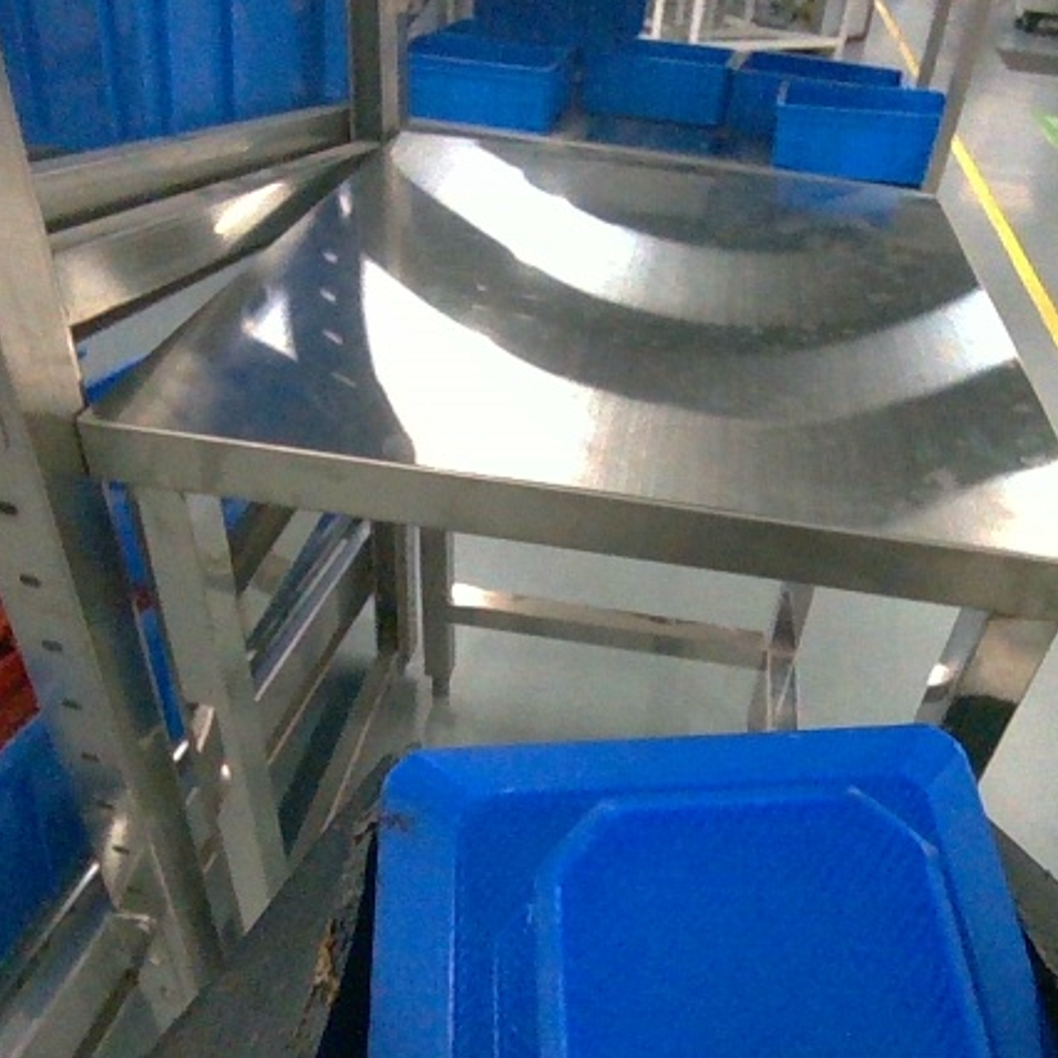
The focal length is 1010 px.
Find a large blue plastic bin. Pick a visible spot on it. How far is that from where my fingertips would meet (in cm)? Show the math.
Where the fingertips would meet: at (659, 803), depth ≈ 10.0 cm
Large blue plastic bin: at (679, 942), depth ≈ 6.6 cm
Ahead = object depth − fingertip depth = 6.6 − 10.0 = -3.4 cm
Right of the fingertips ≈ -0.2 cm
Down from the fingertips ≈ 0.1 cm
Total distance = √(ahead² + right² + down²) = √((-3.4)² + (-0.2)² + 0.1²) = 3.4 cm
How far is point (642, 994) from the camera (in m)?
0.064
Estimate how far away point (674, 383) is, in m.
0.629
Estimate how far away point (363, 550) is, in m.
1.335
